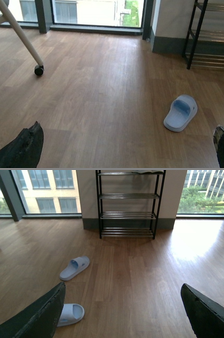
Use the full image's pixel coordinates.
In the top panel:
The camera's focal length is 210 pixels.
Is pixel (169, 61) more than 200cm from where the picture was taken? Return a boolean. false
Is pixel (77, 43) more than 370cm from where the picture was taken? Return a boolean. false
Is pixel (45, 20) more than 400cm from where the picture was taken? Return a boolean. false
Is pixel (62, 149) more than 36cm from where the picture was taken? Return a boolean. true
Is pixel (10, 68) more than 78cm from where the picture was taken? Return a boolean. true
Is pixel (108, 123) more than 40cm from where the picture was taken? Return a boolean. true
